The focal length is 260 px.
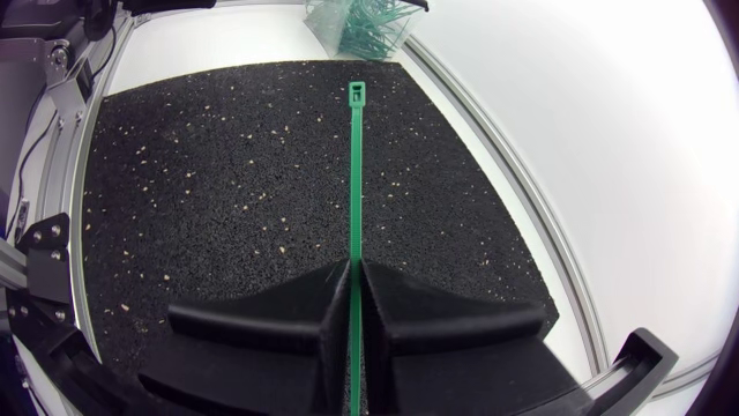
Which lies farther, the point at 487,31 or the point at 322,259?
the point at 487,31

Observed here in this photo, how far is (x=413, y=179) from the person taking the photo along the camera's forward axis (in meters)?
0.355

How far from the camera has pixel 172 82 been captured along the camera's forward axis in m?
0.304

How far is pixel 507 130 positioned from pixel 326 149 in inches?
15.55

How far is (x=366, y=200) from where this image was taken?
312 millimetres

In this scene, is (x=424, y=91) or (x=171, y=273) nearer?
(x=171, y=273)

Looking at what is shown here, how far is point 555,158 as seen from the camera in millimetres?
401

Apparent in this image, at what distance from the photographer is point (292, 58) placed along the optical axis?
434mm

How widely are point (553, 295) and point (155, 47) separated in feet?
2.968

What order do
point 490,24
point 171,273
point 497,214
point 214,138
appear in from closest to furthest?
point 171,273 < point 214,138 < point 497,214 < point 490,24

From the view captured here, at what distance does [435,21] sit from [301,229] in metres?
0.604

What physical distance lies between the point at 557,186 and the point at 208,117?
0.607 metres

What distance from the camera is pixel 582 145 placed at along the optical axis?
34.3 cm

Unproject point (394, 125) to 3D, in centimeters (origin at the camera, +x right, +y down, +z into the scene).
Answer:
(5.6, -11.0, 40.2)

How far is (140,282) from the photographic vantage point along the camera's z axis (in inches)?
7.00

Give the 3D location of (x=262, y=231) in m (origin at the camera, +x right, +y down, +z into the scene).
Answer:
(-0.097, 0.037, 0.251)

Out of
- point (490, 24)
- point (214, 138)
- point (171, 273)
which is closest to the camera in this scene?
point (171, 273)

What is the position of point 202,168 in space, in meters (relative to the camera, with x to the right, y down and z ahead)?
(-0.178, -0.031, 0.261)

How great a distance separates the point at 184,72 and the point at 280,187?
0.289 meters

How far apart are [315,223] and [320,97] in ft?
0.678

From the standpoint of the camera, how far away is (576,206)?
0.378 metres

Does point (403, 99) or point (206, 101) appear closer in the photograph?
point (206, 101)

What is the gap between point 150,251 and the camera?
19.7 centimetres
